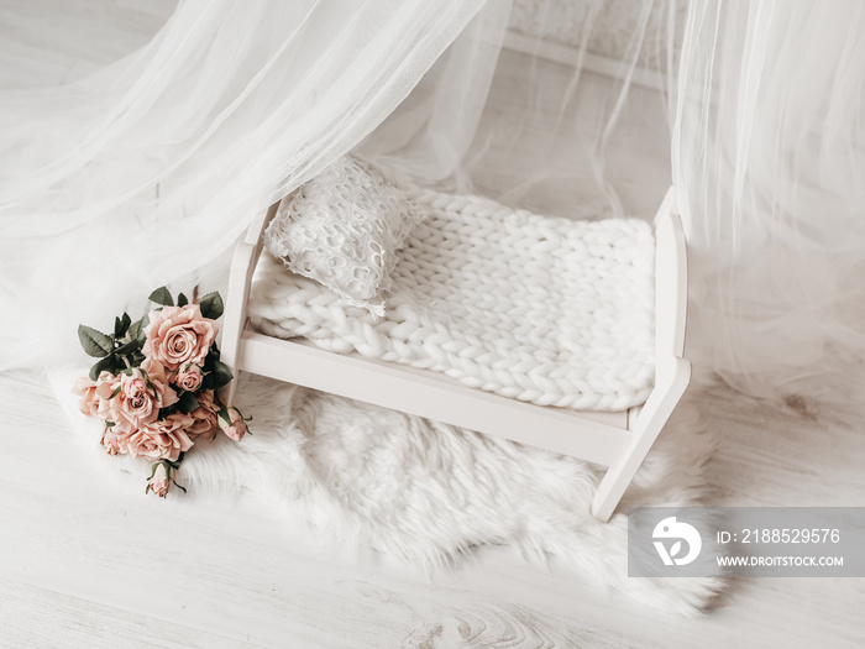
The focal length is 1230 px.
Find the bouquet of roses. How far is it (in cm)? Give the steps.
Pixel: (161, 383)
Endpoints: (151, 490), (166, 289)
Size in pixels = √((166 − 151)² + (490 − 289)²) = 202 px
Actual size ≈ 21.9 cm
Distance = focal length × actual size / size in pixels = 1230 × 21.9 / 202 = 133.4 cm
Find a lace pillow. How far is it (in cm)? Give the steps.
Pixel: (345, 231)
Endpoints: (276, 215), (402, 245)
Size in pixels = √((402 − 276)² + (245 − 215)²) = 130 px
Actual size ≈ 14.0 cm
Distance = focal length × actual size / size in pixels = 1230 × 14.0 / 130 = 132.5 cm
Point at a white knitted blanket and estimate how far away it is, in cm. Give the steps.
Pixel: (497, 304)
Endpoints: (252, 293), (653, 312)
Size in pixels = √((653 − 252)² + (312 − 293)²) = 401 px
Actual size ≈ 45.8 cm
Distance = focal length × actual size / size in pixels = 1230 × 45.8 / 401 = 140.5 cm
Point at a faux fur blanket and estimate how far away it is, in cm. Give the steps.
Pixel: (441, 486)
Endpoints: (75, 422), (718, 585)
Size in pixels = √((718 − 75)² + (585 − 422)²) = 663 px
Actual size ≈ 76.7 cm
Distance = focal length × actual size / size in pixels = 1230 × 76.7 / 663 = 142.3 cm
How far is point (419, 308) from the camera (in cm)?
137.0
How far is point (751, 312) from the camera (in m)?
1.52
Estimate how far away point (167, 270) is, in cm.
134.7
